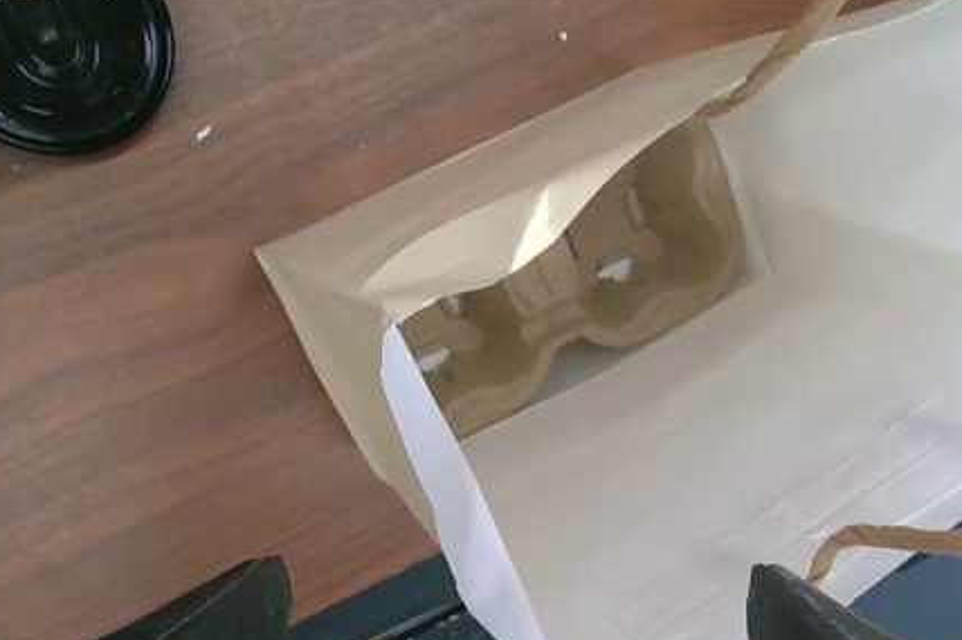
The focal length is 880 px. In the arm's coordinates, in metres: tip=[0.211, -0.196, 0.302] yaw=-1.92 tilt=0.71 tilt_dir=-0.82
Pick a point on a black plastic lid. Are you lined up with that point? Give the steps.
Black plastic lid: at (37, 30)
Spot straight below the gripper: (464, 515)
Offset right in the image ≈ -0.097 m
Offset up in the image ≈ 0.130 m
Image right, in the arm's axes = (cos(yaw), sin(yaw)) = (cos(-1.92), sin(-1.92)) = (-0.342, -0.940)
Image up, in the arm's axes = (-sin(yaw), cos(yaw)) = (0.940, -0.342)
Move = offset right · image right + offset up · image up = -0.097 · (-0.342, -0.940) + 0.130 · (0.940, -0.342) = (0.155, 0.047) m
New position = tip + move = (0.211, -0.196) + (0.155, 0.047) = (0.366, -0.149) m
Length of the move = √(0.155² + 0.047²) = 0.162 m
Lined up (within 0.02 m)? 0.162 ≥ 0.02, so no
